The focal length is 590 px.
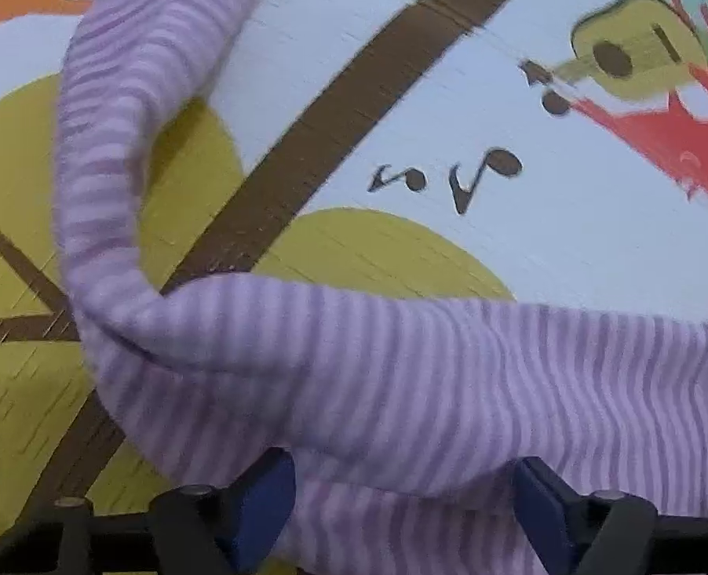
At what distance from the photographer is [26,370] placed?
6.60 inches

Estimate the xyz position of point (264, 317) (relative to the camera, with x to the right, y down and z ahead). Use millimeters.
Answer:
(-22, 7, 142)

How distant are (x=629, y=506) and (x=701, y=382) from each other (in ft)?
0.372

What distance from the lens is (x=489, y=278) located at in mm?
201

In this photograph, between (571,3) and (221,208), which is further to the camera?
(571,3)

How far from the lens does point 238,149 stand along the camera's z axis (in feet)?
0.677

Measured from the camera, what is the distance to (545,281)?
20.5 centimetres

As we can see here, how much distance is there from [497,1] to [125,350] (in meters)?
0.251

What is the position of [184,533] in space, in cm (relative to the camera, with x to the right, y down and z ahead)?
(-2.6, 3.6, 7.9)

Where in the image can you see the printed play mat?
(444, 100)

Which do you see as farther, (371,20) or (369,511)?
(371,20)

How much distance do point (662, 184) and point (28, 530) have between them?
263 mm

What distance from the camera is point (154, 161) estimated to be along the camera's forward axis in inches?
7.87

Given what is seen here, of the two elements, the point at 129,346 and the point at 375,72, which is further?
the point at 375,72

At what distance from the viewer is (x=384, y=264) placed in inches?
7.76

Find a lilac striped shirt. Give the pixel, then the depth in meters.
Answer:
[405,382], 0.150 meters

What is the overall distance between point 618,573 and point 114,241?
0.138 m

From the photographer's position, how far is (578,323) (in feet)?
0.594

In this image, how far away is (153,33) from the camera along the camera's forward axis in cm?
15.9
